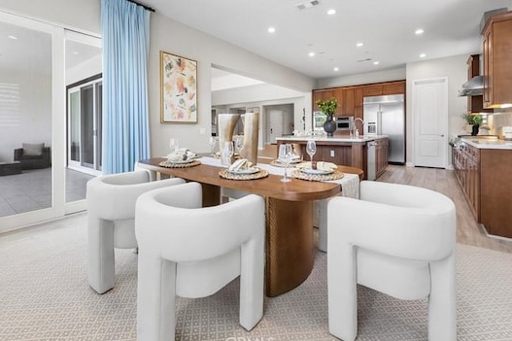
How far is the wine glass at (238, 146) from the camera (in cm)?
207.6
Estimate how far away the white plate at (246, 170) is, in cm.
168.1
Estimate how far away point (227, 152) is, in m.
2.006
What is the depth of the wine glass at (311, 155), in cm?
170.6
